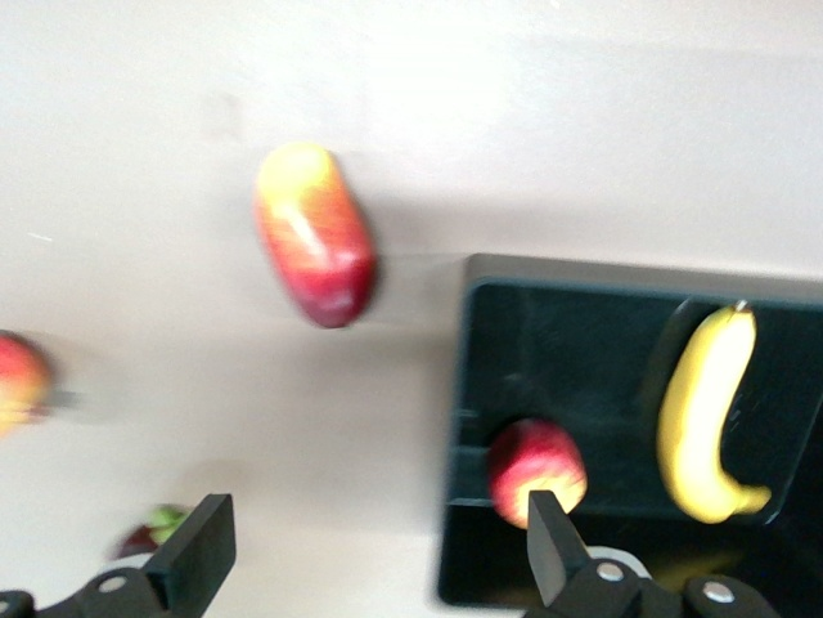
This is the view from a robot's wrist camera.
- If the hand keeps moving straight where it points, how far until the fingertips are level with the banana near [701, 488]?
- 211 mm
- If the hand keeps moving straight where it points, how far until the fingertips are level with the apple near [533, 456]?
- 185 mm
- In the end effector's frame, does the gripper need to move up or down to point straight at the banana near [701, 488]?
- Down
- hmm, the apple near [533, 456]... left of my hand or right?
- Right
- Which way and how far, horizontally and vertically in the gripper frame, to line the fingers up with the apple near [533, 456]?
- 93 mm to the right; 55 mm down
